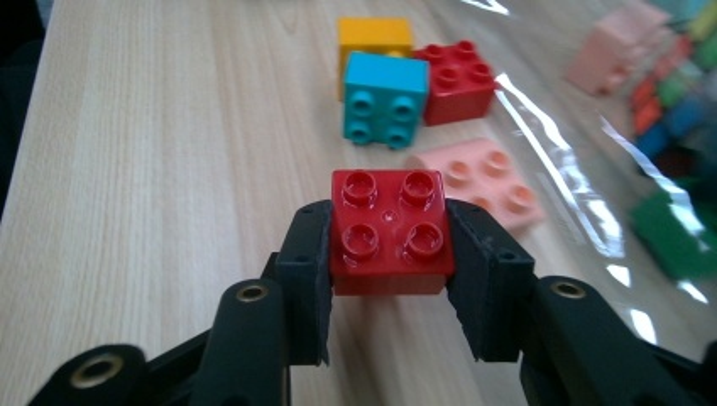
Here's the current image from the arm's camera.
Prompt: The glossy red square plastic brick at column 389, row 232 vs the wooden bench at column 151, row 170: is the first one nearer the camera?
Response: Yes

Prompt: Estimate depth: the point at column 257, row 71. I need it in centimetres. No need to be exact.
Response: 18 centimetres

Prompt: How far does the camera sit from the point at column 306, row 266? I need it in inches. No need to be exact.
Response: 3 inches

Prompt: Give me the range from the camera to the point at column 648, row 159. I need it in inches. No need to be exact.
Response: 6 inches

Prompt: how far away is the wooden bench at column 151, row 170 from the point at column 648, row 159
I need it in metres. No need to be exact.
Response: 0.21 metres

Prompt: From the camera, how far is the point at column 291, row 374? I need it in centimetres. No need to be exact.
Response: 11 centimetres

